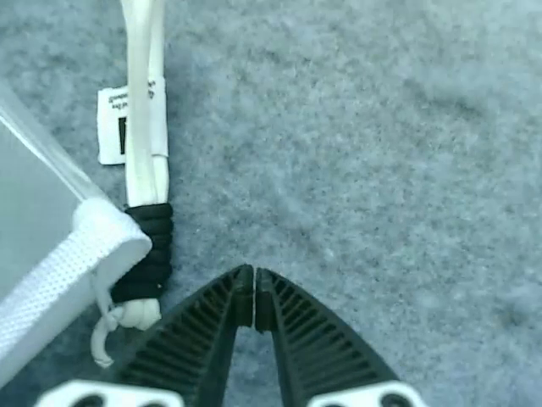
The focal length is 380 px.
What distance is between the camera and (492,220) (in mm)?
146

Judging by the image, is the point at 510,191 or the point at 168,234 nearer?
the point at 168,234

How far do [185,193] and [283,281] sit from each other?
49 mm

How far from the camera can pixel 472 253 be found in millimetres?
144

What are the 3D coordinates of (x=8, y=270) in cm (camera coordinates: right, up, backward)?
(-9.1, -2.2, -12.7)

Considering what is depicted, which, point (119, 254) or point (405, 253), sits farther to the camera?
point (405, 253)

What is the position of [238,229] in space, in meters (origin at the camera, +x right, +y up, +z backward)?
(-0.015, -0.009, -0.137)

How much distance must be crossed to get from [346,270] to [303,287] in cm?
1.7

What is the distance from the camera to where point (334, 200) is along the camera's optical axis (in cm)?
14.2

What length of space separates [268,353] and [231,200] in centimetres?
5.4

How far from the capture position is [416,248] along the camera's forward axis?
5.58 inches

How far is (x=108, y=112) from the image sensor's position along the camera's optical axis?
0.138m

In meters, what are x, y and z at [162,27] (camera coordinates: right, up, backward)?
(-0.042, 0.063, -0.136)

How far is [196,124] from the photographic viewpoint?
0.464 feet

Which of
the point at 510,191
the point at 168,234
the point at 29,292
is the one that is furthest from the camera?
the point at 510,191

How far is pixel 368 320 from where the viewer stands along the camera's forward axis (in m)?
0.136

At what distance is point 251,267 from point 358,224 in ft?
0.140

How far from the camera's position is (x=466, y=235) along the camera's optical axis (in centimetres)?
14.4

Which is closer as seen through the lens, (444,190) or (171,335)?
(171,335)

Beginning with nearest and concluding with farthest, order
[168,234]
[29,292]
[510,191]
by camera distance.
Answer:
[29,292] < [168,234] < [510,191]

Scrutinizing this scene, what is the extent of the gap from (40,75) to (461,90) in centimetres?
16.1

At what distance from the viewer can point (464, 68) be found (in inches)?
6.15

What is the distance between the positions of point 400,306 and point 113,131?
12.1 cm
